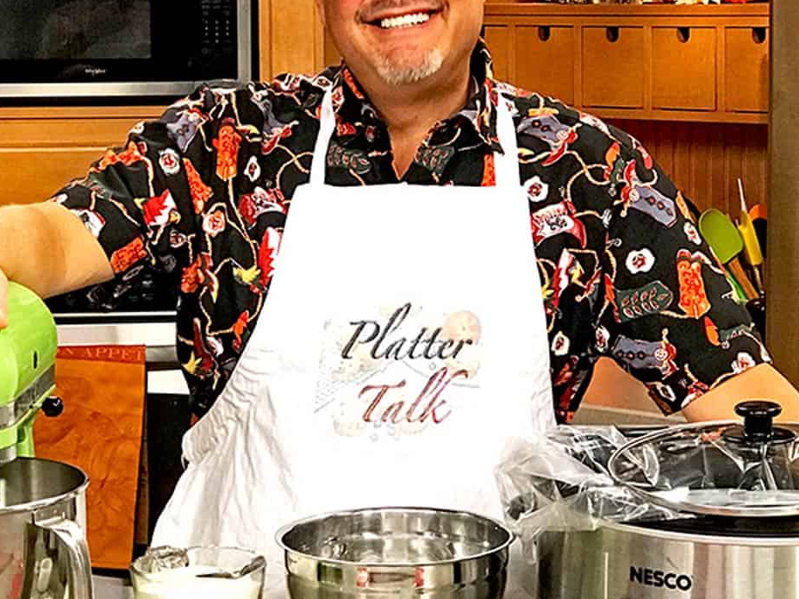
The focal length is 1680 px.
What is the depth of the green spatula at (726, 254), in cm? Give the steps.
Endpoints: (707, 209), (759, 298)
Actual span ≈ 18.5 cm
Span in pixels = √((759 - 707)² + (298 - 209)²) = 103 px
Distance from the camera = focal length × actual span / span in pixels = 1680 × 18.5 / 103 = 301.7 cm
